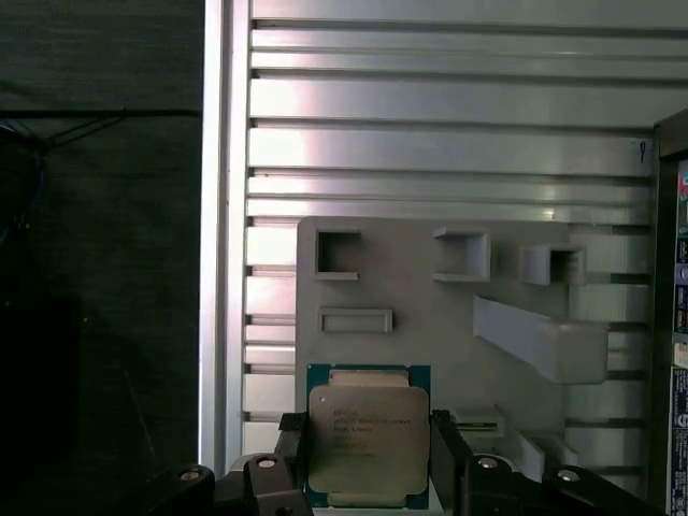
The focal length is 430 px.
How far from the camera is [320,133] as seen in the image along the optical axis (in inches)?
13.54

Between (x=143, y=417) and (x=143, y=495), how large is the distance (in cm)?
125.3

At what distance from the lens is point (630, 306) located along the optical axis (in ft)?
1.13

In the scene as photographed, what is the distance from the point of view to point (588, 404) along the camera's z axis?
13.68 inches

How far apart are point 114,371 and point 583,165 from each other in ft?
4.05

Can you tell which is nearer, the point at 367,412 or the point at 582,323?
the point at 367,412

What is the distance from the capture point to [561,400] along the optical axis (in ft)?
1.12

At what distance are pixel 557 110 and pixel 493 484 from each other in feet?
1.08

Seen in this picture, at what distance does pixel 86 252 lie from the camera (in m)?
1.18

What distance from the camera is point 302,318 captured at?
33.9 cm

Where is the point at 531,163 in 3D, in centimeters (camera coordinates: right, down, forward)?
(15.4, -8.0, 34.4)

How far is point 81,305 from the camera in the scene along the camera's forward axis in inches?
46.44

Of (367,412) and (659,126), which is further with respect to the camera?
(659,126)

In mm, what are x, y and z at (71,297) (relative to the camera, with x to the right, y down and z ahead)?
(-755, 97, 1180)

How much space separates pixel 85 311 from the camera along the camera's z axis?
46.42 inches

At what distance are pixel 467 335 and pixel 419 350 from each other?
4.0 cm

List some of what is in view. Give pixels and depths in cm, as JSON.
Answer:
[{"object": "cpu", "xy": [368, 435], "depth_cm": 15.1}, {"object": "grey parts fixture", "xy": [430, 312], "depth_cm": 33.9}]

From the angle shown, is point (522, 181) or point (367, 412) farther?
point (522, 181)
